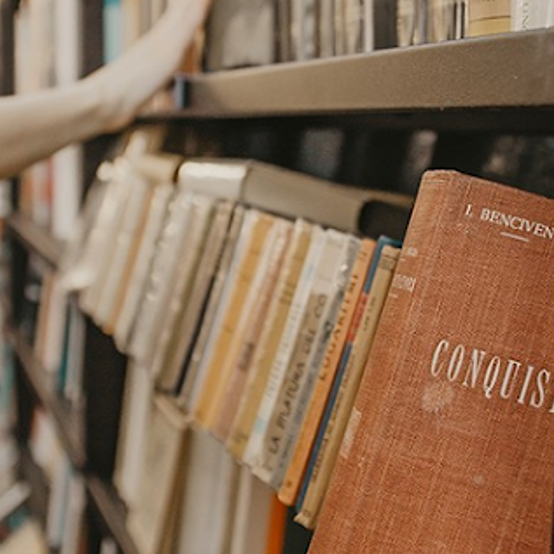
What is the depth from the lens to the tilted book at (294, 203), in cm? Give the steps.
Edges: (179, 168), (407, 222)
Actual span parallel to the image plane ≈ 23.2 cm
Apparent span = √((407 - 179)² + (222 - 168)²) = 234 px
Focal length ≈ 960 px
Depth = focal length × actual span / apparent span = 960 × 23.2 / 234 = 95.2 cm
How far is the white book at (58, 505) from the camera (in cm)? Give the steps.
Edges: (63, 452), (52, 546)
Actual span parallel to the image plane ≈ 21.9 cm
Apparent span = √((63 - 52)² + (546 - 452)²) = 95 px
Depth = focal length × actual span / apparent span = 960 × 21.9 / 95 = 221.3 cm
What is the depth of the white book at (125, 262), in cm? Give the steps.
Edges: (145, 178), (103, 327)
Actual span parallel to the image plane ≈ 21.7 cm
Apparent span = √((145 - 103)² + (327 - 178)²) = 155 px
Depth = focal length × actual span / apparent span = 960 × 21.7 / 155 = 134.4 cm
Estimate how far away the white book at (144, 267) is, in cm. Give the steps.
Edges: (166, 183), (120, 348)
Actual span parallel to the image plane ≈ 22.3 cm
Apparent span = √((166 - 120)² + (348 - 183)²) = 171 px
Depth = focal length × actual span / apparent span = 960 × 22.3 / 171 = 125.2 cm
